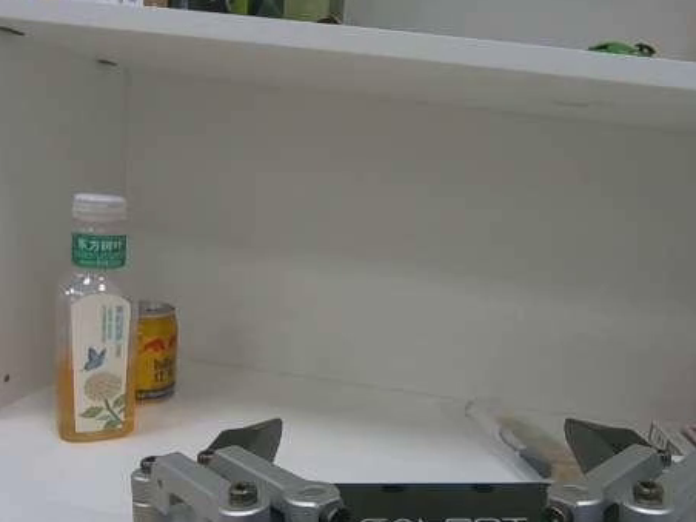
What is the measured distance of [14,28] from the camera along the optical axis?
0.510 m

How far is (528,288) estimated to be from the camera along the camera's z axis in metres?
0.659

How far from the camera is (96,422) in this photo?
1.685 feet

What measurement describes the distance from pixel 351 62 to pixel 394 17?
21.9 cm

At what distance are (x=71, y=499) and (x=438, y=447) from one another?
310 millimetres

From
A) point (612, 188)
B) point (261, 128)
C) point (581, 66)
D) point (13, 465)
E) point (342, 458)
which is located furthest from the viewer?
point (261, 128)

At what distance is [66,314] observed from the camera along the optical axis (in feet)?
1.635

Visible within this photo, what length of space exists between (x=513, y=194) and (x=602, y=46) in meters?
0.203

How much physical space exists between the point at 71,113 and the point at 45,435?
0.307 m

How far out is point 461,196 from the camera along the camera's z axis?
0.659 metres

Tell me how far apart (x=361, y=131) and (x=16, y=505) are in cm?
46.2

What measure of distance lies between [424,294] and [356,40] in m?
0.329

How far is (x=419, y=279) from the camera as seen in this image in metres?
0.679

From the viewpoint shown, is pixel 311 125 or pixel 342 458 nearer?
pixel 342 458

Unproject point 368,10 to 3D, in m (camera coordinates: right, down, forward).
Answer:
(0.023, -0.266, 0.654)

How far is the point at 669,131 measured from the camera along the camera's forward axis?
2.006 feet

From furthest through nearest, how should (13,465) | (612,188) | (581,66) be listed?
(612,188)
(13,465)
(581,66)

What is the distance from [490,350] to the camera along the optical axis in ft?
2.218

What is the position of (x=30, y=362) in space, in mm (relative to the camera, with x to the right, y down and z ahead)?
(-304, 98, 598)

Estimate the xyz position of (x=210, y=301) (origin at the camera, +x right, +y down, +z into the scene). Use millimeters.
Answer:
(-162, 48, 727)

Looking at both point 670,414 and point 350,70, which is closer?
point 350,70

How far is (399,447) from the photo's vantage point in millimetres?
557
